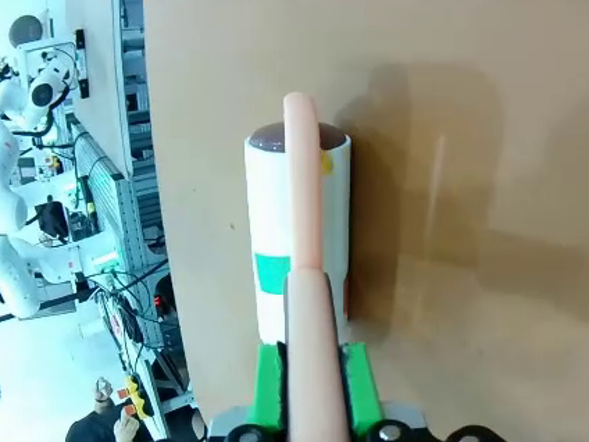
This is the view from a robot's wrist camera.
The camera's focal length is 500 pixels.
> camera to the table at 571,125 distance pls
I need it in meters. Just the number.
0.126
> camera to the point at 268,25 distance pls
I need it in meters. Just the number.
0.276
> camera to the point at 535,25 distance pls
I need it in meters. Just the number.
0.130
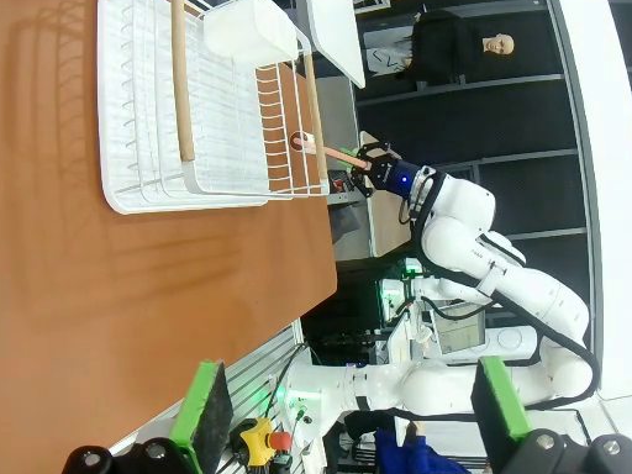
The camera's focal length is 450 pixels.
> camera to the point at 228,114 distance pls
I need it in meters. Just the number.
0.748
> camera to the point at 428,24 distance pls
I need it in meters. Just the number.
2.934
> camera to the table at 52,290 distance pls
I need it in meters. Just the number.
0.378
